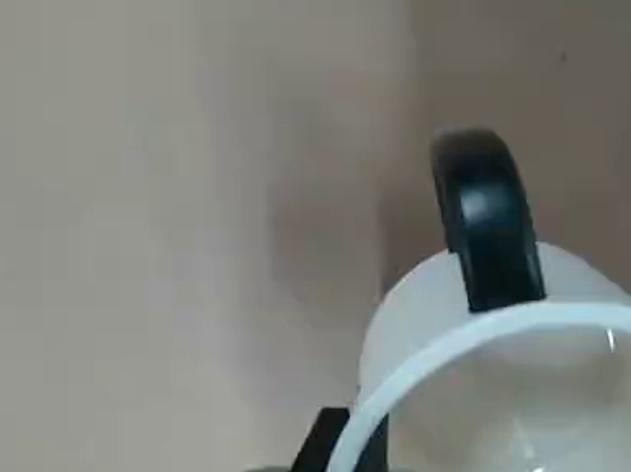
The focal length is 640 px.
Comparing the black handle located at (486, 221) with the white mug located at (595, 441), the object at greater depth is the white mug.
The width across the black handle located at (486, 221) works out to 1.6 centimetres.
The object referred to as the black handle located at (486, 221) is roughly 3.5 centimetres long.
